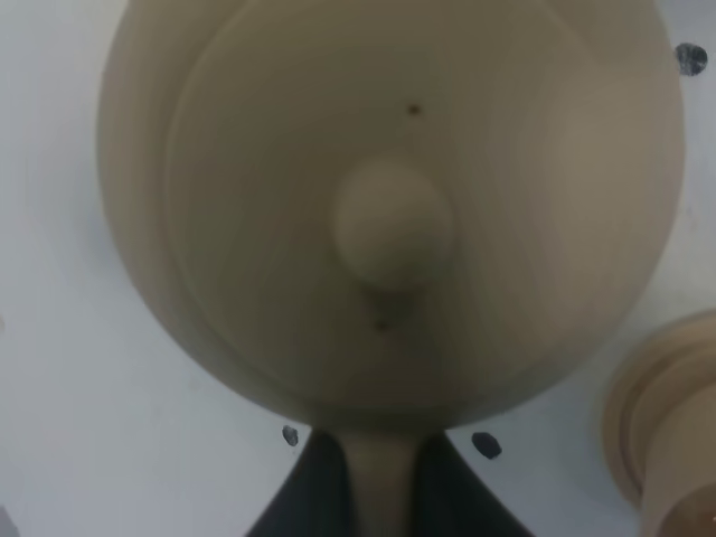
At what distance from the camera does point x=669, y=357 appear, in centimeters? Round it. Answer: 18 cm
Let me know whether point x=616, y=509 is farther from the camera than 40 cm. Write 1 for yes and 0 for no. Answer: 0
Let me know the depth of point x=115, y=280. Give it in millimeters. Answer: 284 mm
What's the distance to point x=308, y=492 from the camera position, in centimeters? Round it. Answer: 10 cm
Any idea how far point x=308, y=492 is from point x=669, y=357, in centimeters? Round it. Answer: 13 cm
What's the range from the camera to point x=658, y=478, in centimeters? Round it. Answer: 19 cm
